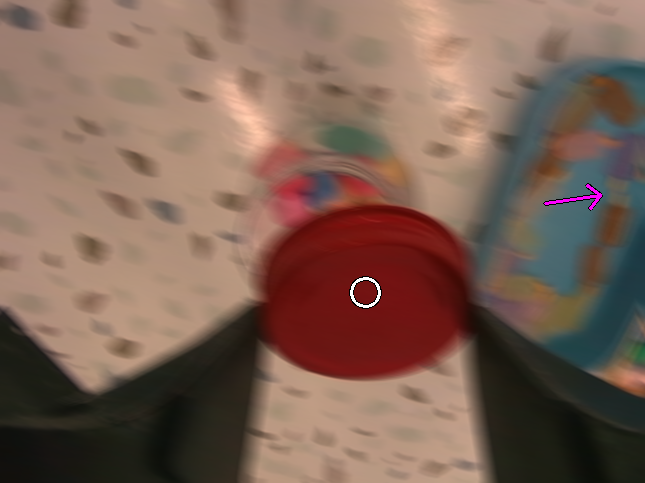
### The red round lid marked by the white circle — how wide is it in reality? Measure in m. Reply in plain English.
Something like 0.058 m.

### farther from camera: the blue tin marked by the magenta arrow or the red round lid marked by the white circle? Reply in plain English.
I'd go with the blue tin.

